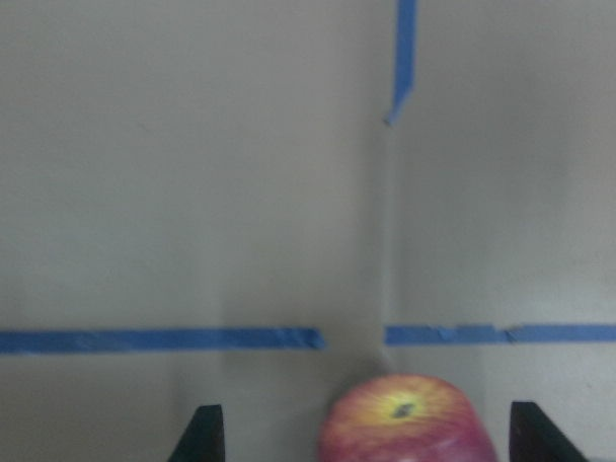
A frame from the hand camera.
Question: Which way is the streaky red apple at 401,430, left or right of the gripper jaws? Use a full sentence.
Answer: To bring the tool in line with the streaky red apple at 401,430, nudge it right.

